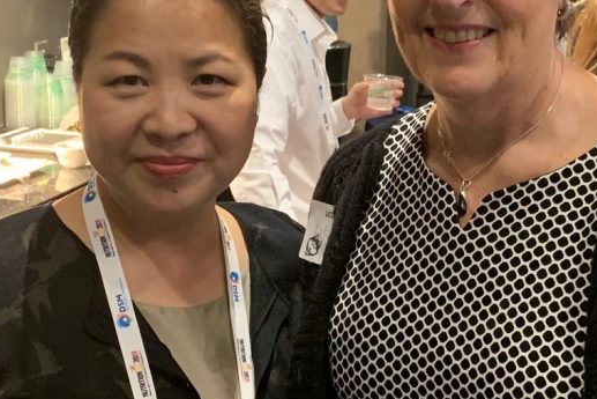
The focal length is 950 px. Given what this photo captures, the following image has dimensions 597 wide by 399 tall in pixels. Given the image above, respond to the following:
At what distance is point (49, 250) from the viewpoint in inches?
44.5

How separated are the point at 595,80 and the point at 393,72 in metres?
3.28

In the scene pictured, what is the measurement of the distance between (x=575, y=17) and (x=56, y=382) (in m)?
0.95

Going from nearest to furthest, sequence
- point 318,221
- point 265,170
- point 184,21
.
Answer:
point 184,21 < point 318,221 < point 265,170

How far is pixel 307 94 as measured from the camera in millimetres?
2649

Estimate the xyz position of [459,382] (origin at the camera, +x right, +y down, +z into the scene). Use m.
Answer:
(0.18, 0.20, 1.07)

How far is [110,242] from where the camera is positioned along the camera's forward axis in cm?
113

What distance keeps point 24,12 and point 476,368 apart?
2.83 meters

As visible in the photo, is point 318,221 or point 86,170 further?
point 86,170

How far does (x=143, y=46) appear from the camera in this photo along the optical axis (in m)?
1.04

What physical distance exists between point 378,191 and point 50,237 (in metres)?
0.42

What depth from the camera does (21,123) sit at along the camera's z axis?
3.35 metres

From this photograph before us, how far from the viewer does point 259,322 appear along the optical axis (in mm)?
1212

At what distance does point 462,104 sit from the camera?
1.10 metres

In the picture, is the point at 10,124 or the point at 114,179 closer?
the point at 114,179

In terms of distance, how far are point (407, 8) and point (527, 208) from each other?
0.27m

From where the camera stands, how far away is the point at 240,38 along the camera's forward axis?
1108 mm

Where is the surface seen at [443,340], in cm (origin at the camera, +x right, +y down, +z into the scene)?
(17, 16, 109)

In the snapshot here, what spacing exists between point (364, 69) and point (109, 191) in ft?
10.2

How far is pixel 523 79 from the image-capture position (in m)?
1.07

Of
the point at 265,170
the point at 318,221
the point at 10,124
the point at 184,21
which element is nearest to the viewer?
the point at 184,21

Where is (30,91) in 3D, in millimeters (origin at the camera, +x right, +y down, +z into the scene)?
(-925, -372, 3309)

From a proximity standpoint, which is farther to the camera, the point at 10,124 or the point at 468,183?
the point at 10,124
